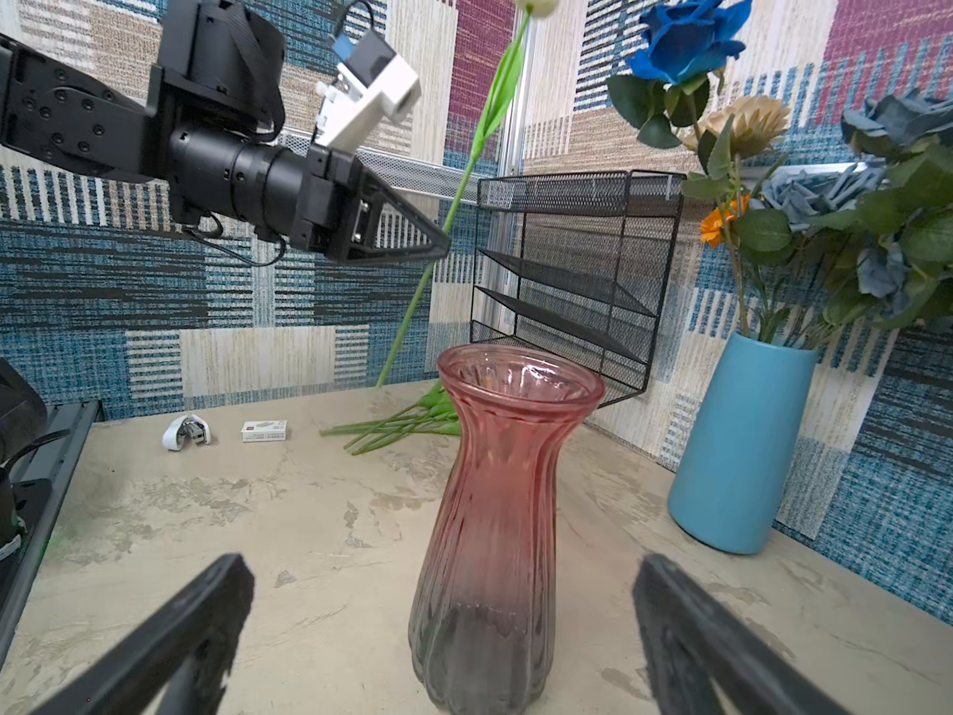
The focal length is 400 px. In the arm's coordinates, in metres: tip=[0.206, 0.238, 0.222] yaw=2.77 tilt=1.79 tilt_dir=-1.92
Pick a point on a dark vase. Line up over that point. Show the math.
Dark vase: pixel (482, 616)
Spot straight below the gripper: below the picture
Error right in the picture: about 0.041 m
Error up in the picture: about 0.121 m
Picture right, in the arm's axes = (cos(yaw), sin(yaw)) = (cos(2.77), sin(2.77)) = (-0.932, 0.363)
Picture up, in the arm's axes = (-sin(yaw), cos(yaw)) = (-0.363, -0.932)
Move = error right * picture right + error up * picture up = 0.041 * (-0.932, 0.363) + 0.121 * (-0.363, -0.932) = (-0.082, -0.098) m
New position = tip + move = (0.206, 0.238) + (-0.082, -0.098) = (0.124, 0.140) m
Distance to move = sqrt((-0.082)^2 + (-0.098)^2) = 0.128 m
Lined up already (within 0.02 m)? 0.128 >= 0.02, so no
